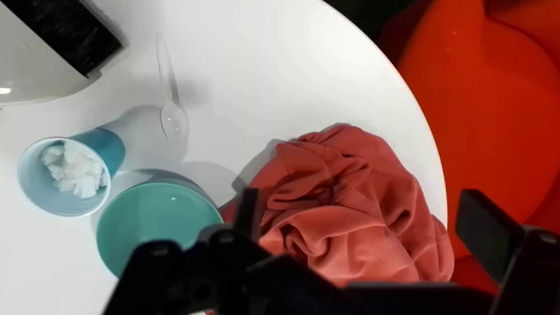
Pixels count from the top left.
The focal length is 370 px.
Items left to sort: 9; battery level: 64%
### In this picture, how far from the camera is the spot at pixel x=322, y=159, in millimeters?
511 mm

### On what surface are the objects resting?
A white, round-edged table

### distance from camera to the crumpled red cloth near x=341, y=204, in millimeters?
501 mm

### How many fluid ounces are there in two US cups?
16 fluid ounces

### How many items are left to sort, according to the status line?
9 items

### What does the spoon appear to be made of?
The spoon appears to be made of clear plastic.

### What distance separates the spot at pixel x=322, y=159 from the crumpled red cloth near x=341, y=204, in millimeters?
67 mm

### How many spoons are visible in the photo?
One spoon

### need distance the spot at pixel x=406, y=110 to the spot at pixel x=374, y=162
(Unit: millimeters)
98 mm

